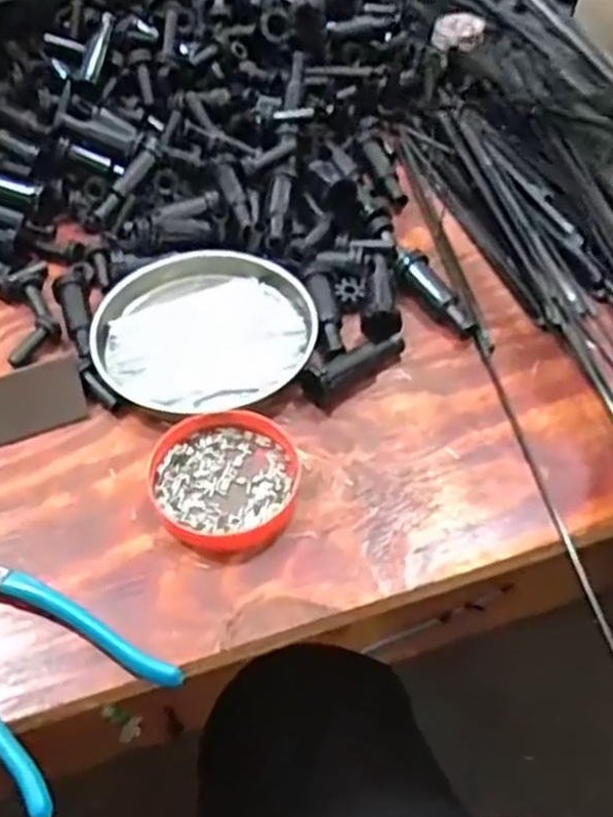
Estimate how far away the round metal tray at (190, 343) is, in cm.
50.5
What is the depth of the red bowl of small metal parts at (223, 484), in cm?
44.1
